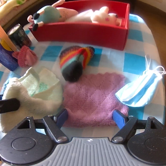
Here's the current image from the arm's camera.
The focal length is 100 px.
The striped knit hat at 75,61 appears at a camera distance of 17 cm.
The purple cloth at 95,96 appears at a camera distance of 17 cm.
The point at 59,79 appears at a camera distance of 20 cm.
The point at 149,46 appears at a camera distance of 20 cm.
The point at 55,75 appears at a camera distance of 20 cm.
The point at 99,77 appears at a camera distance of 19 cm.
